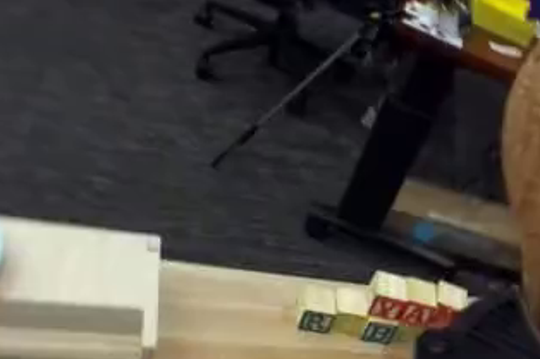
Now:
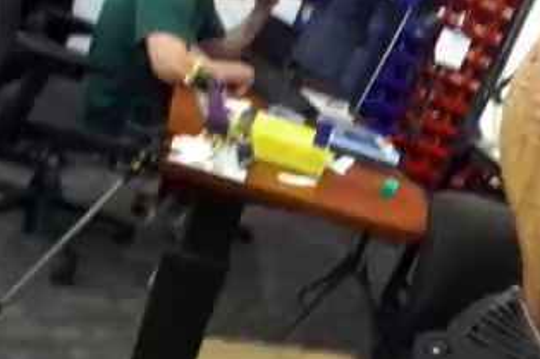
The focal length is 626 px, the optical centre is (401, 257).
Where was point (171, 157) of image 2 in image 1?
[404, 20]
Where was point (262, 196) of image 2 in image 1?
[473, 63]
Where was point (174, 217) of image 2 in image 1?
[387, 62]
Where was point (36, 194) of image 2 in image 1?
[279, 30]
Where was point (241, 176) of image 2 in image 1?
[459, 43]
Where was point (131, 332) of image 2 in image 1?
[346, 162]
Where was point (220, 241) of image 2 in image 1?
[432, 98]
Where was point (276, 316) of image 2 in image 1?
[464, 167]
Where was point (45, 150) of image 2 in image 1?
out of view
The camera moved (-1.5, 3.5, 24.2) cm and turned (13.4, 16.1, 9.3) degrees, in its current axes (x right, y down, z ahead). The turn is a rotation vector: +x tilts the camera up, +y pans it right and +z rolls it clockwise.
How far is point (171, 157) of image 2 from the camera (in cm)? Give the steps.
Match in image 1: (404, 20)
Lens distortion: small
With the camera's turn undone = (404, 20) rotated by (-13.4, -16.1, -9.3) degrees = (202, 187)
Shift in x = 202 - 171 = 31 px
Pixels from centre = 202 - 401 = -199 px
Depth = (focal length * move right - pixels from centre * move ahead) / shift = (626 * (-1.5) - (-199) * 24.2) / 31 = (-939 - (-4815.8)) / 31 = 3876.8 / 31 = 125.1 cm
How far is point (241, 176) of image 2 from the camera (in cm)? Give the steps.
Match in image 1: (459, 43)
Lens distortion: small
With the camera's turn undone = (459, 43) rotated by (-13.4, -16.1, -9.3) degrees = (260, 203)
Shift in y = 203 - 176 = 27 px
Pixels from centre = 203 - 257 = -54 px
Depth = (focal length * move down - pixels from centre * move ahead) / shift = (626 * 3.5 - (-54) * 24.2) / 27 = (2191 - (-1306.8)) / 27 = 3497.8 / 27 = 129.5 cm
